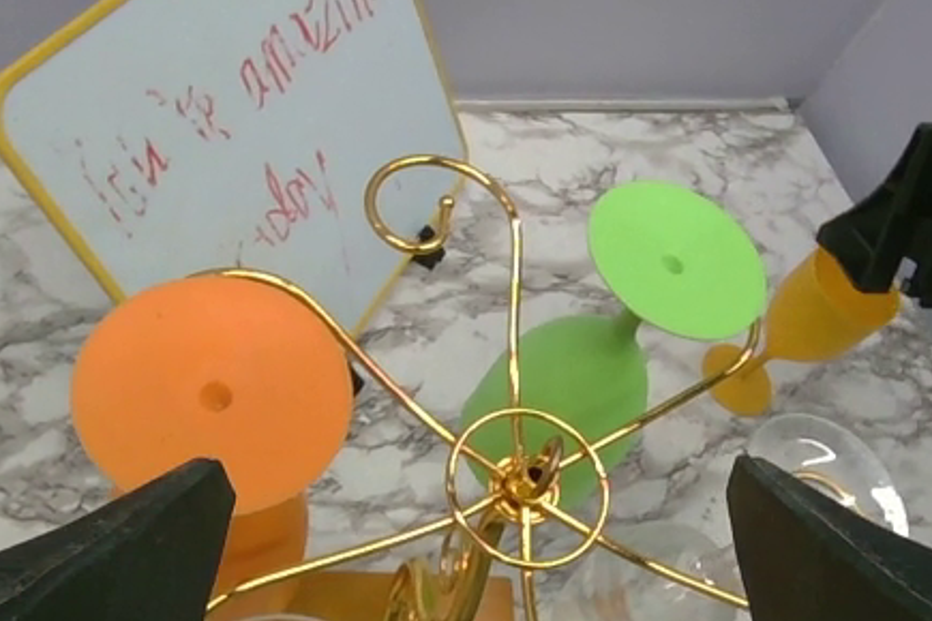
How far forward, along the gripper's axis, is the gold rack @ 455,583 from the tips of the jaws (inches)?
I'd say 2.8 inches.
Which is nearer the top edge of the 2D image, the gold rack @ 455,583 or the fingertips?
The fingertips are nearer the top of the 2D image than the gold rack @ 455,583.
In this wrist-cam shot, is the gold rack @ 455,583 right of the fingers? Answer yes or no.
No
